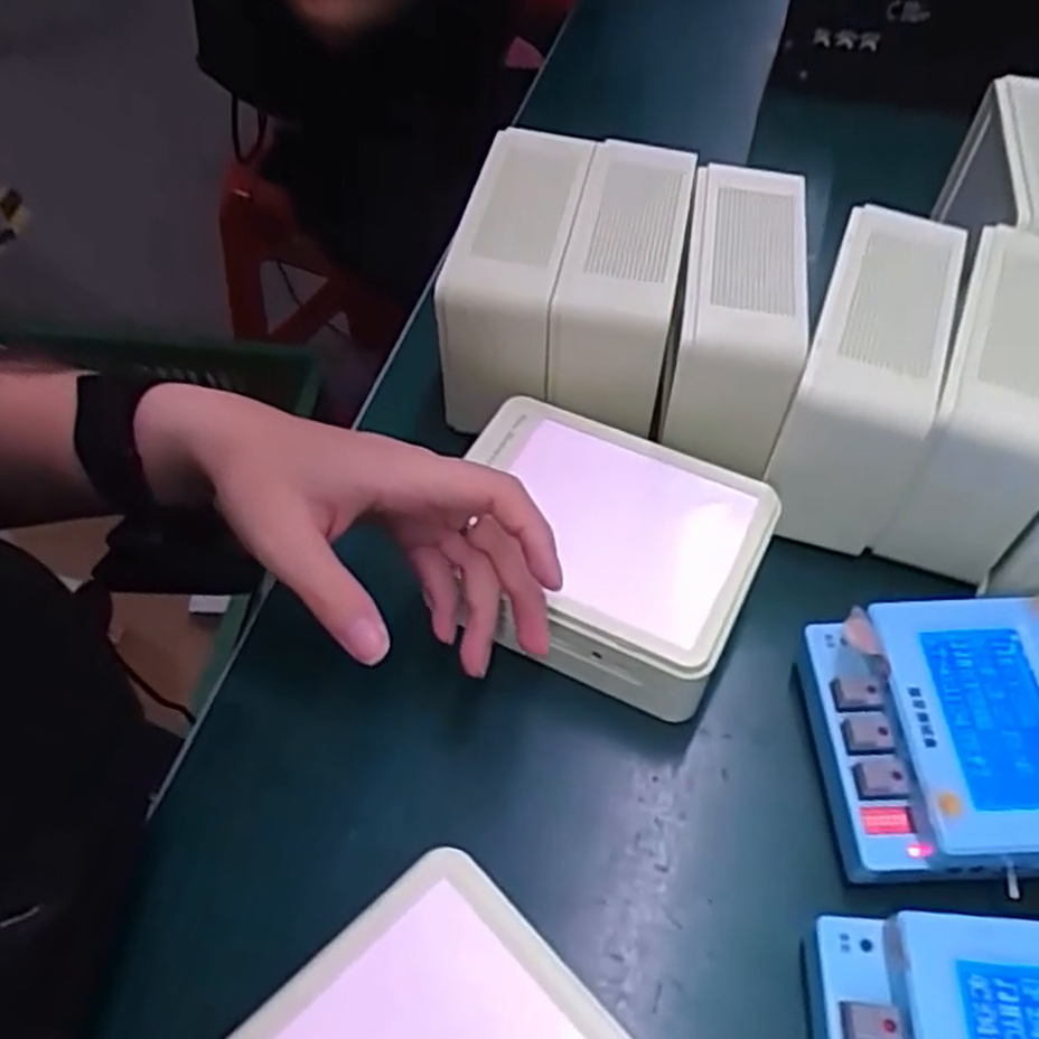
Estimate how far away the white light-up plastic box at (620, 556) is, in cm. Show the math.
Endpoints: (466, 456), (754, 579)
Physical size ~ 14.4 cm
Size in pixels = sqrt((754 - 466)**2 + (579 - 456)**2) = 313 px
Focal length ~ 880 px
Distance from the camera = focal length * physical size / size in pixels = 880 * 14.4 / 313 = 40.5 cm
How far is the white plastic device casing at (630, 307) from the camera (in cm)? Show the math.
Endpoints: (642, 145), (591, 418)
Physical size ~ 13.9 cm
Size in pixels = sqrt((642 - 591)**2 + (418 - 145)**2) = 278 px
Distance from the camera = focal length * physical size / size in pixels = 880 * 13.9 / 278 = 44.0 cm
